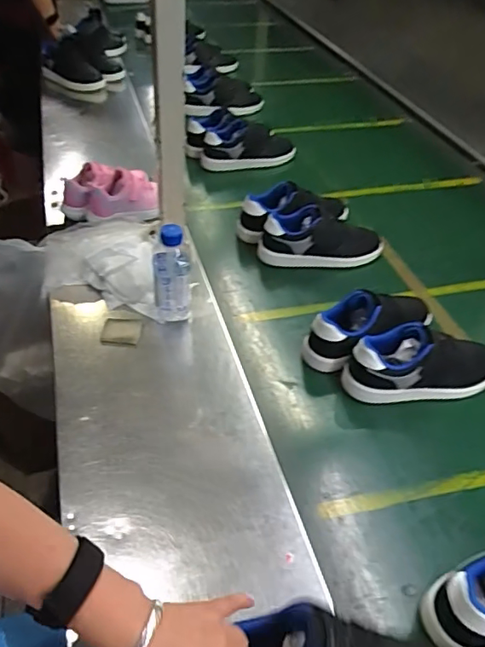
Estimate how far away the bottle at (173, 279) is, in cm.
78.2
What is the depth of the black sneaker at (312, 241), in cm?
97.2
